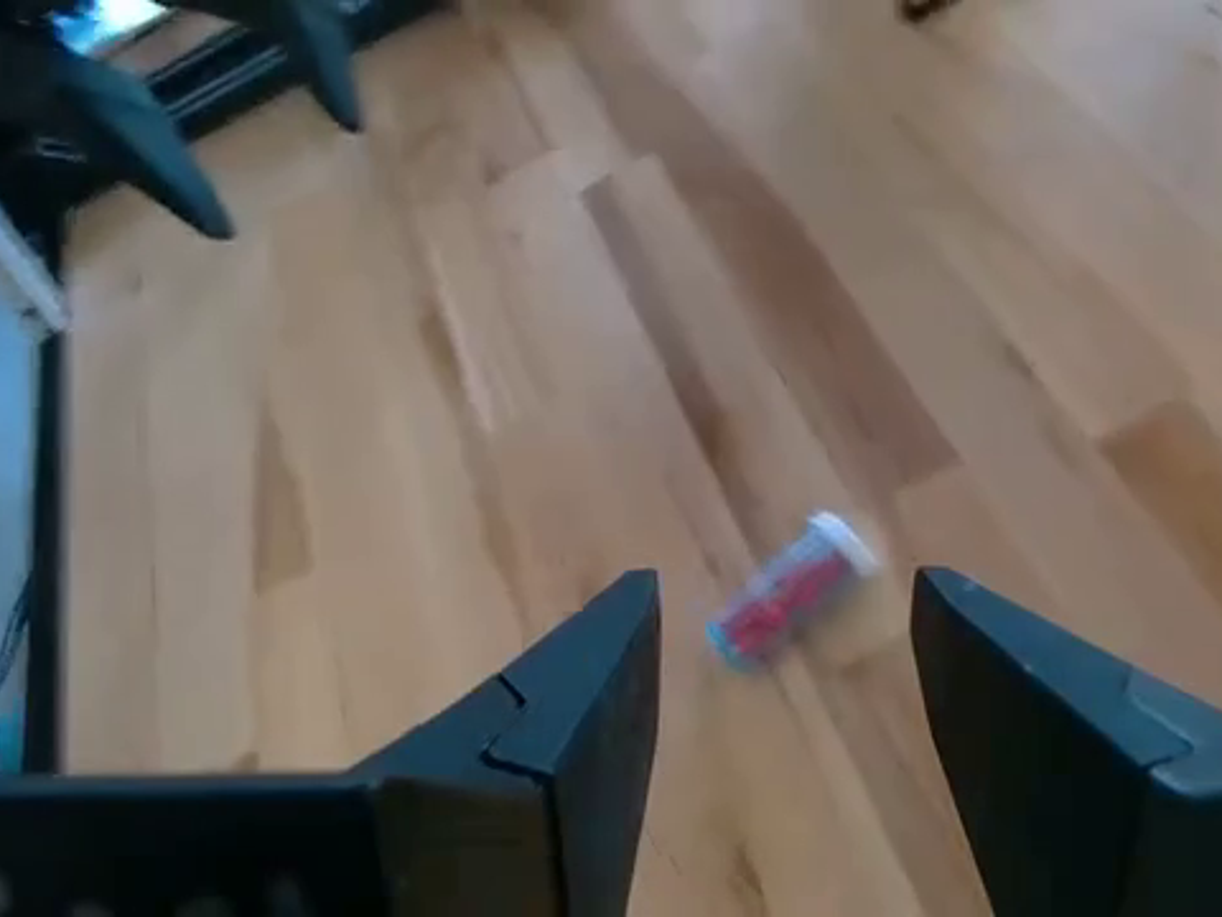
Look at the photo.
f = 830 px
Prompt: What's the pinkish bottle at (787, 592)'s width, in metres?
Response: Probably around 0.029 m.

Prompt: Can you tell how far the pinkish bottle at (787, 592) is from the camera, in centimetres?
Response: Estimated at 29.4 cm.

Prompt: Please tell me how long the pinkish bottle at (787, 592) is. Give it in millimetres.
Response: It's about 65 mm long.

